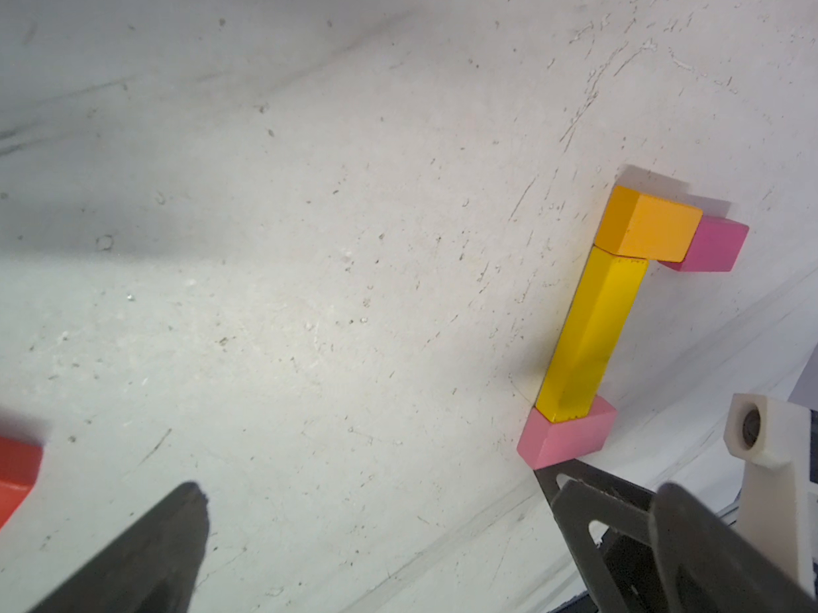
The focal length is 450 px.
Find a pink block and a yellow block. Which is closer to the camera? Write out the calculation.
Pink block: at (561, 441), depth: about 24.9 cm
Yellow block: at (614, 273), depth: about 21.7 cm
Compare the depths: 21.7 < 24.9
Closer: yellow block
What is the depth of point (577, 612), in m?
0.40
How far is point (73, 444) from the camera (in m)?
0.13
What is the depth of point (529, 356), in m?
0.23
